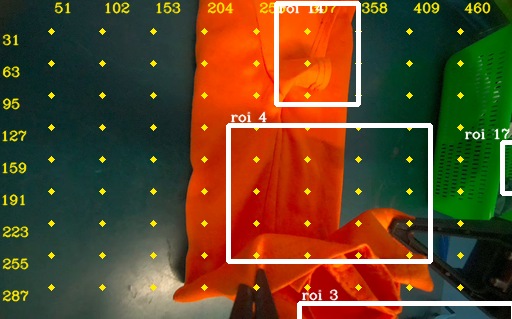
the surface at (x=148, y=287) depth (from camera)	18 cm.
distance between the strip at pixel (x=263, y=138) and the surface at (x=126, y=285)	19 cm.
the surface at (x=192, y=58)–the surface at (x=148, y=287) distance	22 cm.
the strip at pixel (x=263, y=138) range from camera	18 cm.
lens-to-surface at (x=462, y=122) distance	34 cm.
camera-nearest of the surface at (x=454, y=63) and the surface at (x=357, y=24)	The surface at (x=357, y=24).
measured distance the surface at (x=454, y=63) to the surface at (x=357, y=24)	26 cm.
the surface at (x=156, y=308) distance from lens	18 cm.
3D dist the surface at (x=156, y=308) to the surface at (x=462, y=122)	56 cm.
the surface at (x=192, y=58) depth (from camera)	18 cm.
